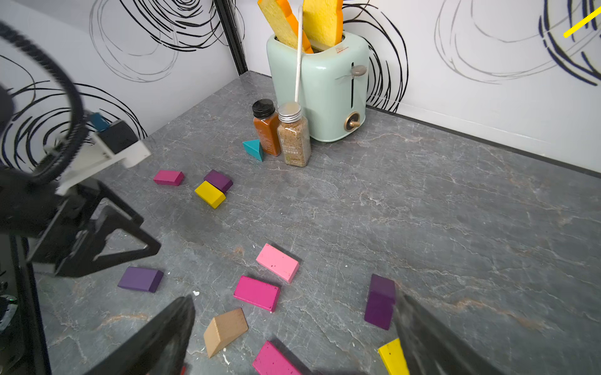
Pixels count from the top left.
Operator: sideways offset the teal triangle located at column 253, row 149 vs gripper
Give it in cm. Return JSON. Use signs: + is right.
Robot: {"right_cm": -9.0}
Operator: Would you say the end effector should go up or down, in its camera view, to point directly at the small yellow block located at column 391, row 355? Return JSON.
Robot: {"estimate": "down"}
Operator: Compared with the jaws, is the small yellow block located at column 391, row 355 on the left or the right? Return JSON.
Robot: {"estimate": "right"}
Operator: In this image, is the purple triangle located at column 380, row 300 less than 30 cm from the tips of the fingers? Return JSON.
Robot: {"estimate": true}
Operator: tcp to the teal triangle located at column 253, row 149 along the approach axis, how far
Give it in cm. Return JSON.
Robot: {"estimate_cm": 37.5}
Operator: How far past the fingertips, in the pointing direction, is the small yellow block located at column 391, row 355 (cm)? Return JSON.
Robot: {"estimate_cm": 6.7}
